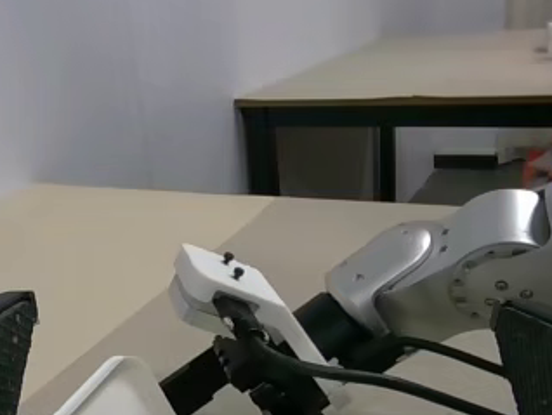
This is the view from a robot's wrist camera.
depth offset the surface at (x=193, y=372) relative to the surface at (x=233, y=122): -96 cm.
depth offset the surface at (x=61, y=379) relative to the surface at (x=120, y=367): 17 cm.
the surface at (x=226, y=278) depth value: 30 cm.
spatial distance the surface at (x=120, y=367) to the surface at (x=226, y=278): 6 cm.
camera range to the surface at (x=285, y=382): 31 cm.
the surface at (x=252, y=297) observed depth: 30 cm.
